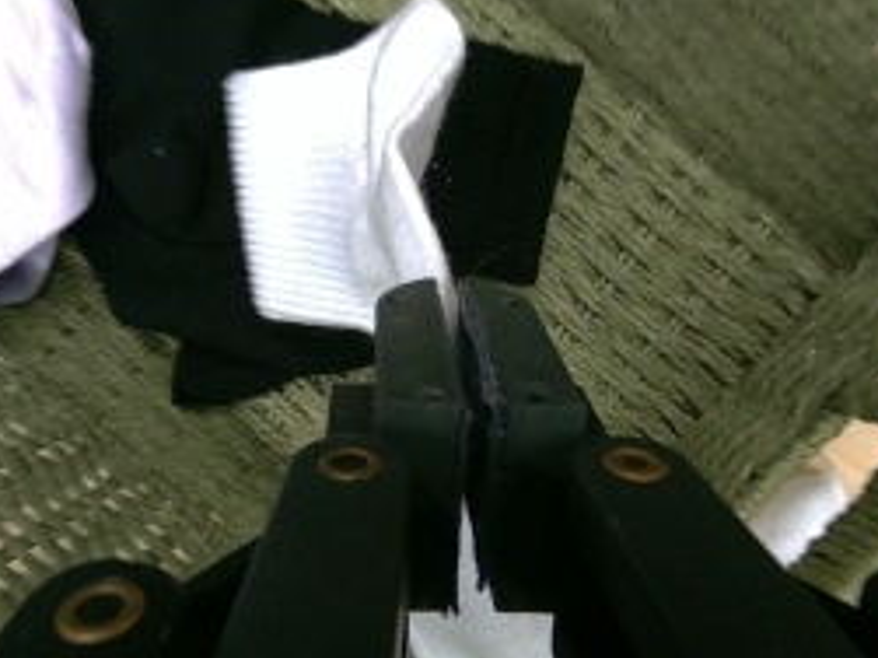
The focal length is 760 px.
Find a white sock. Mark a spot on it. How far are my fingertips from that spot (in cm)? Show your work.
Where the fingertips would meet: at (439, 355), depth ≈ 11.2 cm
White sock: at (337, 113), depth ≈ 21.2 cm
Forward = object depth - fingertip depth = 21.2 - 11.2 = 10.0 cm
Right of the fingertips ≈ -2.0 cm
Down from the fingertips ≈ -6.0 cm
Total distance = sqrt(forward^2 + right^2 + down^2) = sqrt(10.0^2 + (-2.0)^2 + (-6.0)^2) = 11.8 cm
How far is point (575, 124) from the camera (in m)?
0.249
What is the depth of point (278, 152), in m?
0.220
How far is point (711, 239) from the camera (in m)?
0.248
